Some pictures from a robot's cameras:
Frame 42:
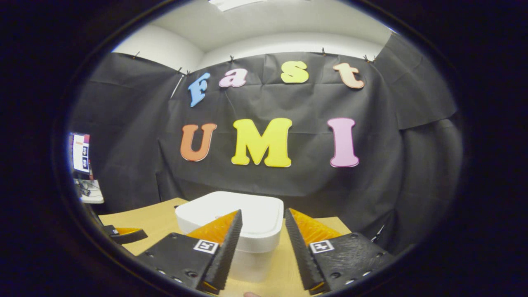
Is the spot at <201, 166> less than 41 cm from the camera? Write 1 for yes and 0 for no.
0
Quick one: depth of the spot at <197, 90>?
About 87.7 cm from the camera.
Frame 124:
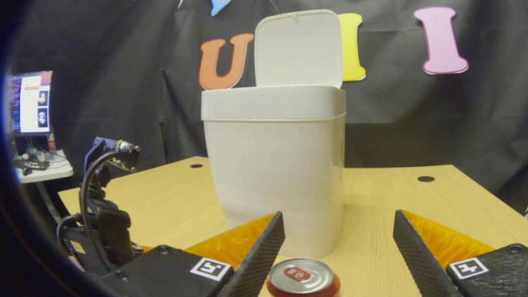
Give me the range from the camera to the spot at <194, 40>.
I'd estimate 104.8 cm.
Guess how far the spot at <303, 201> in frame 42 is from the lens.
Roughly 64.9 cm from the viewpoint.
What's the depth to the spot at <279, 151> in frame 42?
69.5 cm, roughly.
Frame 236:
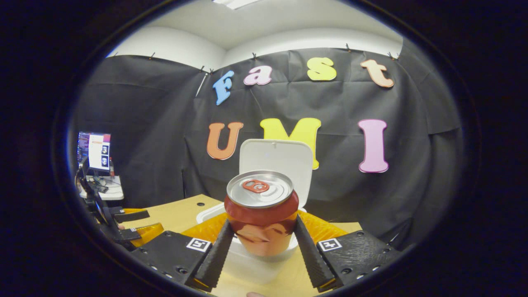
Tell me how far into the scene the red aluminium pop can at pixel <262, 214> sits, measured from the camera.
Somewhere near 8.8 cm.
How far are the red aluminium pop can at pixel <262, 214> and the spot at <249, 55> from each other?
Looks like 149.3 cm.
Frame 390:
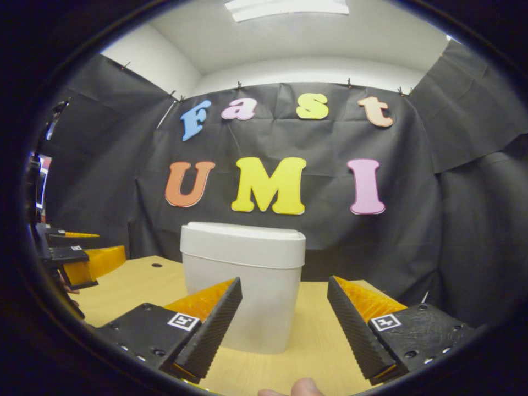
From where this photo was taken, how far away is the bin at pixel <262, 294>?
That's 22.3 cm.
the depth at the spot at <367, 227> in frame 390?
It's roughly 66.3 cm from the lens.
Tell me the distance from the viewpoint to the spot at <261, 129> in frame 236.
Roughly 75.6 cm from the viewpoint.
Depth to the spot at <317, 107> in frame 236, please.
Depth: 63.2 cm.
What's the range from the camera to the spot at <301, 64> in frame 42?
70.4 cm, roughly.
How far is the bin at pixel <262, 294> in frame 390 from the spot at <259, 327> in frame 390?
It comes to 8.7 cm.
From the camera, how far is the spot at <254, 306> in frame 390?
About 22.3 cm from the camera.
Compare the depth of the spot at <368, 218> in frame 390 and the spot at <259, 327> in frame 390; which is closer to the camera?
It's the spot at <259, 327> in frame 390.
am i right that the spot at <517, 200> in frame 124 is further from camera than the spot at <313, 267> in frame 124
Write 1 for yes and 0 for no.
1
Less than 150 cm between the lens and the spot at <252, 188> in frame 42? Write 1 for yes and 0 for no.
1
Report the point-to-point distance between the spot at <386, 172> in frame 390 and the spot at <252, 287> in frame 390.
Just about 79.0 cm.
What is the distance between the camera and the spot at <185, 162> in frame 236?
Looks like 97.4 cm.
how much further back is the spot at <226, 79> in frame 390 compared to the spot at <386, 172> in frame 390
72.4 cm behind.
